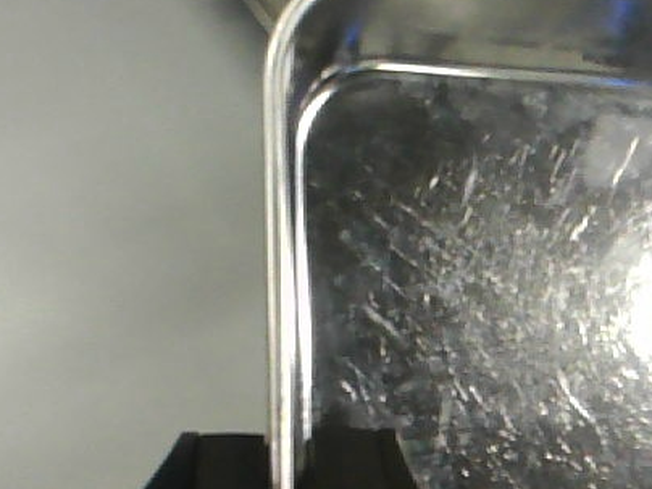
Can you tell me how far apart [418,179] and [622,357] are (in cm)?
5.7

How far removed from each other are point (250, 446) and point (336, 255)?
0.06 meters

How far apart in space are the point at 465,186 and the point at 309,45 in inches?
1.77

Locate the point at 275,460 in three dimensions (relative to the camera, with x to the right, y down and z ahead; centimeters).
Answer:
(-0.7, 2.8, 10.2)

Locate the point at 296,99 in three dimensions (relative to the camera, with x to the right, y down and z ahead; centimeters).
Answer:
(-0.6, -3.0, 16.7)

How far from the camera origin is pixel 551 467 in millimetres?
166

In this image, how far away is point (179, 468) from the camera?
0.10m

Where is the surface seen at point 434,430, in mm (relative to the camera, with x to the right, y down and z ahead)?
(22, 37, 161)

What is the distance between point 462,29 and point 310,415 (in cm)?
8.5

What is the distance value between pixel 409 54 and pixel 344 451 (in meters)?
0.10

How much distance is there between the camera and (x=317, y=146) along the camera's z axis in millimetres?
167

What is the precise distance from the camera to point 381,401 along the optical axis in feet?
0.52

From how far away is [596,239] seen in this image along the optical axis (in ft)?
0.59

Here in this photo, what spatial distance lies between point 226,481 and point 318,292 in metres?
0.07

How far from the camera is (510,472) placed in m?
0.16

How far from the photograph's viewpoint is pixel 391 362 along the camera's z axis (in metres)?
0.16

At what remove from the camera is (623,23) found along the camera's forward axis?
17.4 centimetres

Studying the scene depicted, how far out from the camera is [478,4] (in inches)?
6.50
